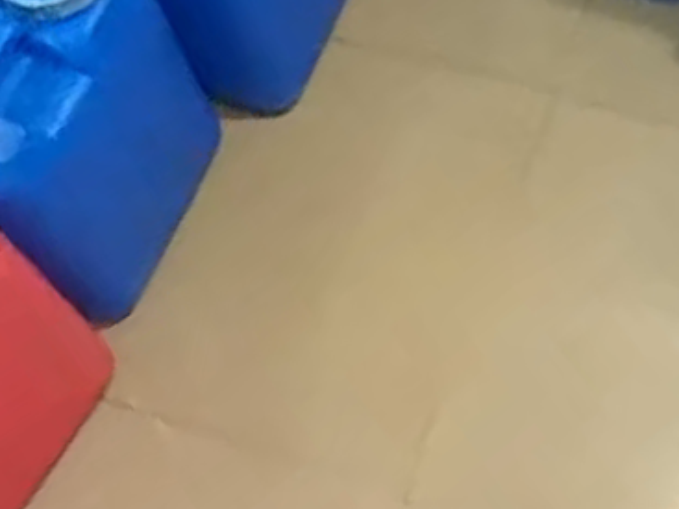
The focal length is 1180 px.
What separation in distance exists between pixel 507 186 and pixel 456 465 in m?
0.41

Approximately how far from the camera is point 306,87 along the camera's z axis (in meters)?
1.63

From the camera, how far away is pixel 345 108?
64.80 inches

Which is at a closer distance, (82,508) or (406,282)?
(82,508)

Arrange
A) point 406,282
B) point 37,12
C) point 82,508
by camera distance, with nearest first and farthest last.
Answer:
point 37,12 → point 82,508 → point 406,282

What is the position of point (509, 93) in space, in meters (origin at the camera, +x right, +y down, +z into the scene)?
(0.242, -0.229, 1.661)

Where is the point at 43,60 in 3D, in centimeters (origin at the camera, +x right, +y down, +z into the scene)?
(-32.4, -21.6, 134.3)

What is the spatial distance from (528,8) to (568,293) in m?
0.41

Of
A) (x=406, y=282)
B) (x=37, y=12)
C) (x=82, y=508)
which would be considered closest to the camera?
(x=37, y=12)

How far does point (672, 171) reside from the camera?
1.71 m

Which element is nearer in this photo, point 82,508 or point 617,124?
point 82,508

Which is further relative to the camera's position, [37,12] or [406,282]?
[406,282]

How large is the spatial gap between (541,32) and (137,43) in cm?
57.1

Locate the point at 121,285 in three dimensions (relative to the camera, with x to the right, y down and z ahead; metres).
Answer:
(-0.264, 0.037, 1.493)

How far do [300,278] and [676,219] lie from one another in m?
0.60

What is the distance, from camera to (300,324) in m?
1.60

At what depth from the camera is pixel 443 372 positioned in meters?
1.57

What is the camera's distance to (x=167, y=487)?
1.51 meters

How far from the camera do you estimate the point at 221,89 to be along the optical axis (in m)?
1.56

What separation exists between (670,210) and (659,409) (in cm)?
33.6

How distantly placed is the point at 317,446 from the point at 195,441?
15.4cm

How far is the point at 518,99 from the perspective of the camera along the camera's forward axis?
65.43 inches

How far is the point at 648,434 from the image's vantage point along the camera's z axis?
1.59 meters
